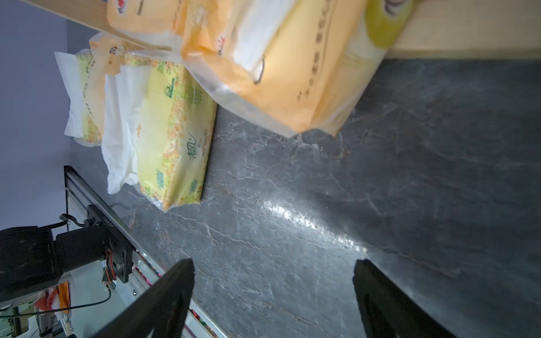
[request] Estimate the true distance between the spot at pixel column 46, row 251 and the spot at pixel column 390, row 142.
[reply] 49.2 centimetres
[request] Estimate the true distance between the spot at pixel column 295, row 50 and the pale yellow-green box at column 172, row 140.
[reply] 12.4 centimetres
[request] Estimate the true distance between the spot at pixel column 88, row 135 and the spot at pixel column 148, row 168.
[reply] 18.6 centimetres
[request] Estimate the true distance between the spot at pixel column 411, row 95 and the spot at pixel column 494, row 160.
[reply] 4.6 centimetres
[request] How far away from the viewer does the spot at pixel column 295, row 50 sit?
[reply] 7.9 centimetres
